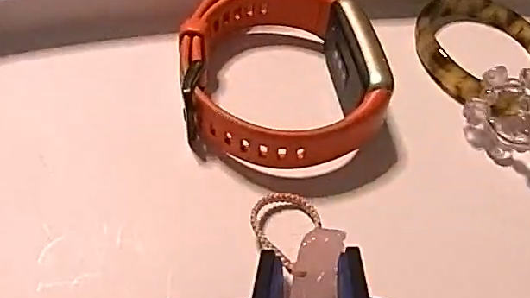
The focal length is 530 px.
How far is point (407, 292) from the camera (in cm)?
13.8
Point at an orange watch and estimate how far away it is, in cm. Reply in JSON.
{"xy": [358, 67], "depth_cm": 15.7}
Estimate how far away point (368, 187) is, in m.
0.157
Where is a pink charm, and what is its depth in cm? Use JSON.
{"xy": [315, 266], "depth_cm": 13.4}
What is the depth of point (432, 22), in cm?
20.3
